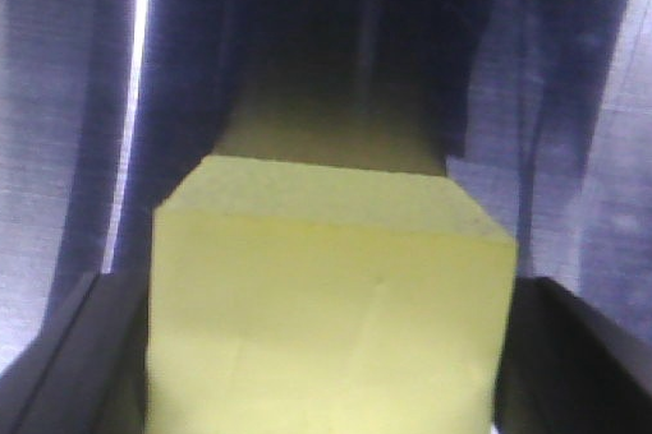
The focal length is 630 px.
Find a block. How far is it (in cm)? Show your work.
Pixel: (322, 315)
Edge pixels: (150, 316), (504, 334)
Apparent span = sqrt((504 - 150)^2 + (334 - 316)^2) = 354 px
True span ≈ 4.9 cm
Distance = focal length * true span / apparent span = 630 * 4.9 / 354 = 8.7 cm
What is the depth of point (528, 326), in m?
0.092
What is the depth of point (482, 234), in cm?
8.6
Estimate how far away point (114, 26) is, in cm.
14.3
